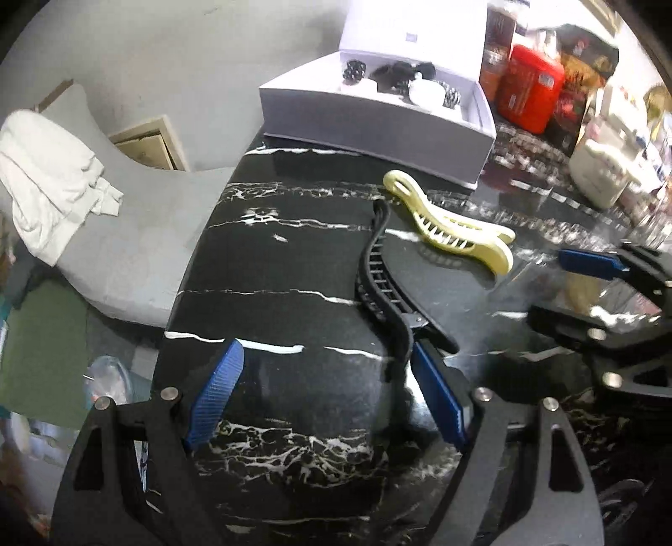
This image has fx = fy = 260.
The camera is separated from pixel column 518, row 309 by 14.2 centimeters.
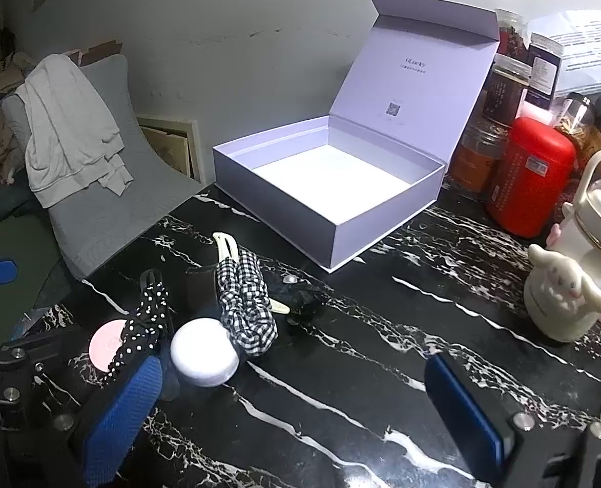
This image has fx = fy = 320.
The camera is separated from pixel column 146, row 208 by 84.9 centimeters.
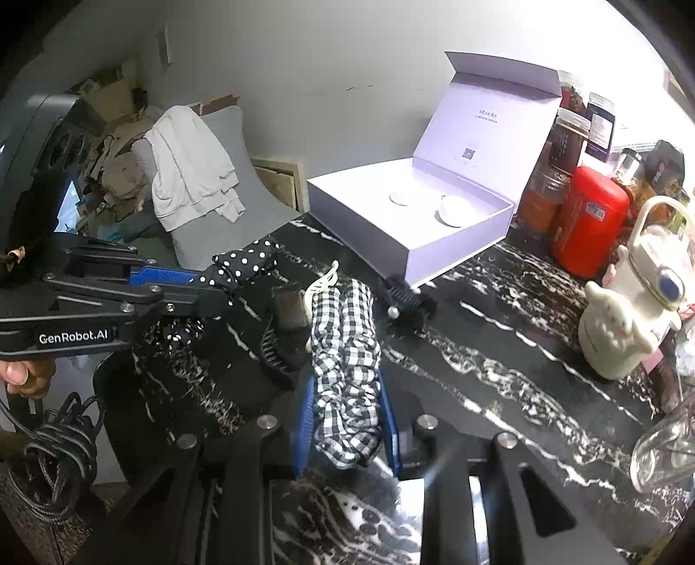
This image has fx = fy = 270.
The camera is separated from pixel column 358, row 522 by 13.8 centimeters.
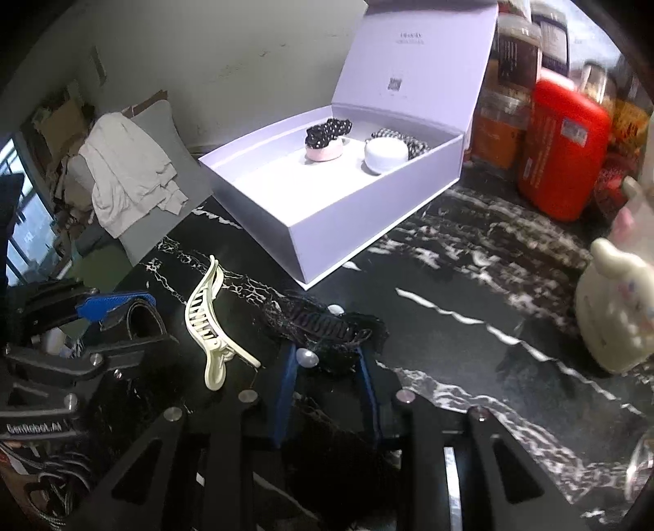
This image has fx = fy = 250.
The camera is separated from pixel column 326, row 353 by 11.3 centimeters.
